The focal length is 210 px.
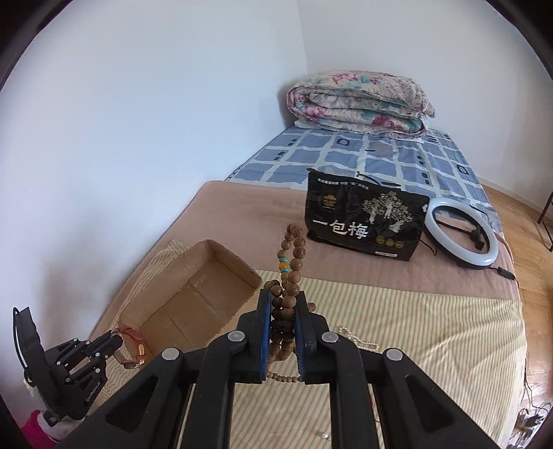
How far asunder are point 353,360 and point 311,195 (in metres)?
0.371

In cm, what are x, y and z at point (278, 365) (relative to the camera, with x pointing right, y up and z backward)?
(0.0, -19.5, -29.2)

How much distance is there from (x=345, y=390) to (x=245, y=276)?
349 mm

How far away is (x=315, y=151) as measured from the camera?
2.651 ft

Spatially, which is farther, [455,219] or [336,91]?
[336,91]

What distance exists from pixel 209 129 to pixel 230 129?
4.56 inches

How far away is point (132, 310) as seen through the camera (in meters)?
0.326

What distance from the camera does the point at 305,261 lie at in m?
0.427

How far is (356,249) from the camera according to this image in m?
0.430

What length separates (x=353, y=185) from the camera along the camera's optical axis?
1.188 ft

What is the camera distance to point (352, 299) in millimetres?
351

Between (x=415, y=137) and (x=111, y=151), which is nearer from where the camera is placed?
(x=111, y=151)

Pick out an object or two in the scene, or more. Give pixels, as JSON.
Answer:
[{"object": "beads", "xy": [292, 263]}]

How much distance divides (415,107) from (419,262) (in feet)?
2.564

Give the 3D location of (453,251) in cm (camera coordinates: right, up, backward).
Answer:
(37.6, -2.5, -34.1)

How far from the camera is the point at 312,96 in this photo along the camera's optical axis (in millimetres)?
864

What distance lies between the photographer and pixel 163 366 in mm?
55

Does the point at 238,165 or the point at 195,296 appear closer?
the point at 195,296
